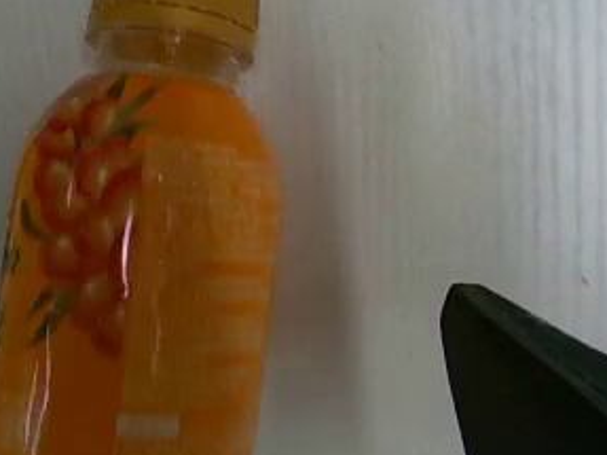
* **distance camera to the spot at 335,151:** 23.0 cm
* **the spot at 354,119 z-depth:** 22.9 cm
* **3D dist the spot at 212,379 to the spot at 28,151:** 6.5 cm
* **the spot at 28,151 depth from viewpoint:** 18.0 cm
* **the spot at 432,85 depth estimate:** 22.6 cm
